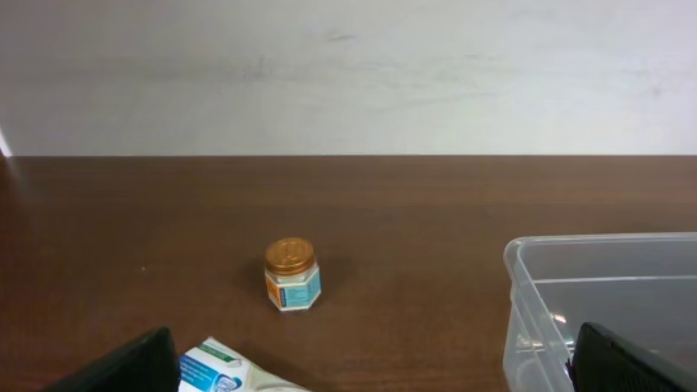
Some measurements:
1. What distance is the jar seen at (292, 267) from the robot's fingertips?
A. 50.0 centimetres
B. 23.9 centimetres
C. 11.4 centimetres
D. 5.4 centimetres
B
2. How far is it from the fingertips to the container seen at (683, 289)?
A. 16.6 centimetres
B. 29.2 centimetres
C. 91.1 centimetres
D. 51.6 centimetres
B
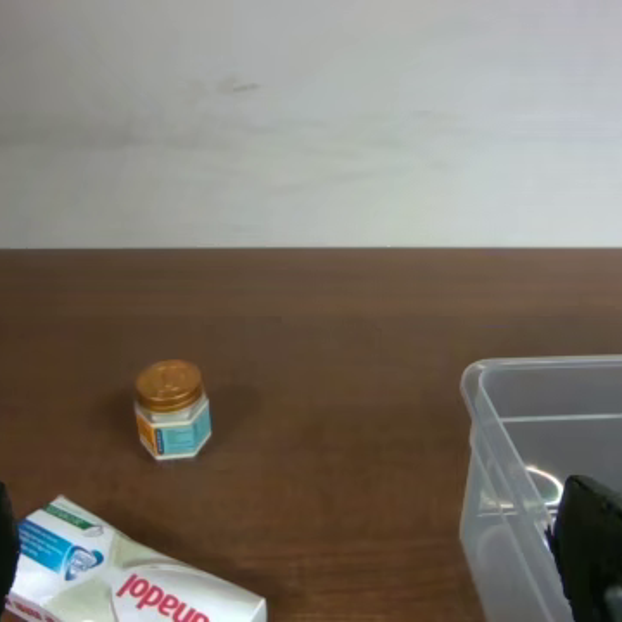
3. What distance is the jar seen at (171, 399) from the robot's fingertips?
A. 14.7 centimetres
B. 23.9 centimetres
B
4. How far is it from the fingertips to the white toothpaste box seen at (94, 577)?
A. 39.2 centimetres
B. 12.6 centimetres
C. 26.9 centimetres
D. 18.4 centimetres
D
